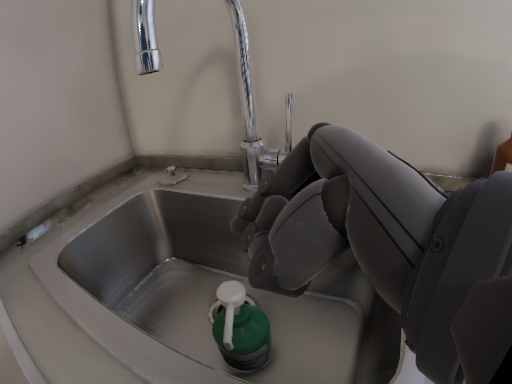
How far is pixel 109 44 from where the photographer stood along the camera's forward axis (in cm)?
48.3

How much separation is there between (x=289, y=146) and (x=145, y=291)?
15.53 inches

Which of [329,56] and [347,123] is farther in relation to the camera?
[347,123]

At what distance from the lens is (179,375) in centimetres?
14.8

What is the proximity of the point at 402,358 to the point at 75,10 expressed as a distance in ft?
2.647

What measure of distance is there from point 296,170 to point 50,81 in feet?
1.861

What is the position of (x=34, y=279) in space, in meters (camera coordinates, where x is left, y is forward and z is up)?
(0.319, 0.240, -0.126)

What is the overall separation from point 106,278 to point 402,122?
58.8 cm

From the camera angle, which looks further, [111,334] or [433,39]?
[433,39]

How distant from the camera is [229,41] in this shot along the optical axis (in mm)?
395

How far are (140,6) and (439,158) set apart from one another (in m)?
0.460

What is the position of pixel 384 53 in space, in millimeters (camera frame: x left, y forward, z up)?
(-199, 306, 214)

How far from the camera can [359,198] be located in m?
0.073

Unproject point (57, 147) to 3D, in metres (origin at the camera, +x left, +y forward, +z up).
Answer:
(0.438, 0.419, 0.098)

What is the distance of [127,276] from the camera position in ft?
1.422

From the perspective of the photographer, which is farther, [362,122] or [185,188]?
[185,188]

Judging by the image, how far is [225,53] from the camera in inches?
16.13

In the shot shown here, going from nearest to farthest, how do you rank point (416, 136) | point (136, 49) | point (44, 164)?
point (136, 49) < point (416, 136) < point (44, 164)

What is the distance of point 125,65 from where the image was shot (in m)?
0.511

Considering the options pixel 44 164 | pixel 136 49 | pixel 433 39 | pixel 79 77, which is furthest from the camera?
pixel 79 77

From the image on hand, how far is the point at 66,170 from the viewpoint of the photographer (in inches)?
17.63

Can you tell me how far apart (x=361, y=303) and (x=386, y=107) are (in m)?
0.325

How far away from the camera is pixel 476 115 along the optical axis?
27.7 centimetres
